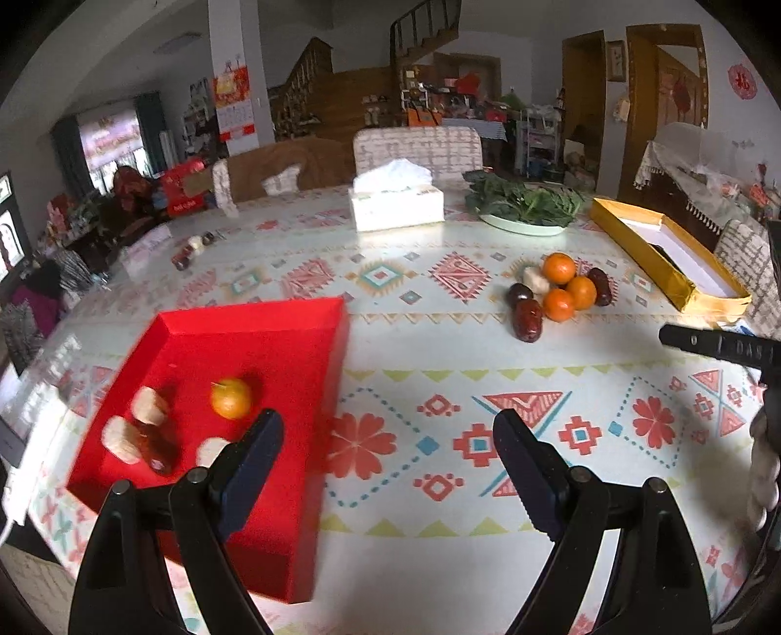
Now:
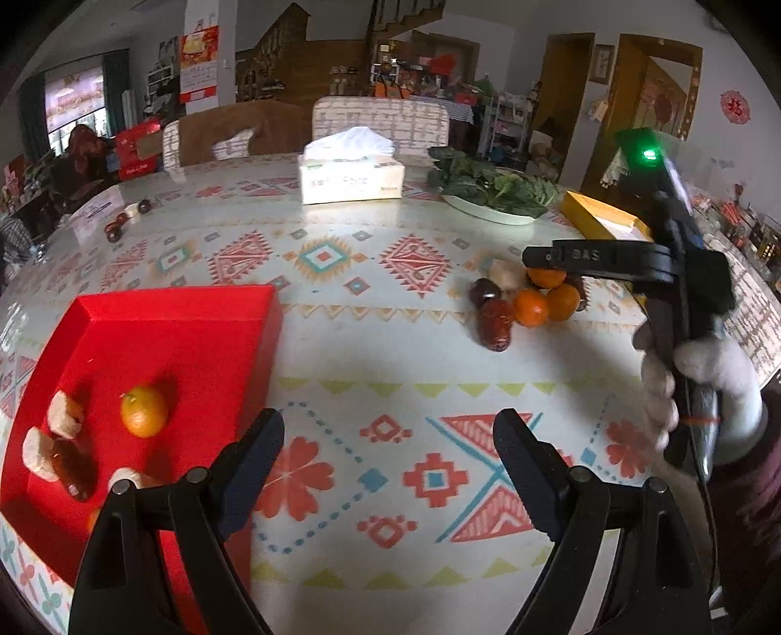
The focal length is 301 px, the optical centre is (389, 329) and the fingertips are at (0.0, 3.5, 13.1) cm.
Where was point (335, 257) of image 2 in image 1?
[390, 275]
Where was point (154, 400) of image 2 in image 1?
[242, 387]
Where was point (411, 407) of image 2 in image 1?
[459, 388]
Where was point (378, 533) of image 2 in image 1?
[431, 488]
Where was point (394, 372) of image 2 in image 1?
[444, 362]
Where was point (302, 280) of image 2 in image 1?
[364, 295]
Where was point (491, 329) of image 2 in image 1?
[524, 324]
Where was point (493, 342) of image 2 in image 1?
[526, 334]
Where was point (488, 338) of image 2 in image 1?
[522, 332]
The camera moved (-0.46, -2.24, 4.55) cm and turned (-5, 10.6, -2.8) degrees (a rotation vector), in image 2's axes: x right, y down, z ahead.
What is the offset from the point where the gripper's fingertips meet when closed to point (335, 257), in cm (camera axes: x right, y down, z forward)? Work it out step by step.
Same point in image 1: (390, 275)
Lens distortion: too large to triangulate
Depth: about 28.9 cm
Right of the camera: about -5.3 cm
Down from the camera: about -7.1 cm
Offset = (right, down, depth) - fingertips = (-5.3, -7.1, 28.9) - (0.0, 3.5, 13.1) = (-5.3, -10.6, 15.8) cm
Would closing now pinch that exact spot? no
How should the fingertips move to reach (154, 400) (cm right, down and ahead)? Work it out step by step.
Same point in image 1: (242, 387)
Lens distortion: too large to triangulate
Depth: about 13.8 cm
Right of the camera: about -14.4 cm
Down from the camera: about 4.3 cm
Offset = (right, down, depth) - fingertips = (-14.4, 4.3, 13.8) - (0.0, 3.5, 13.1) = (-14.4, 0.8, 0.7) cm
Would closing now pinch that exact spot? no
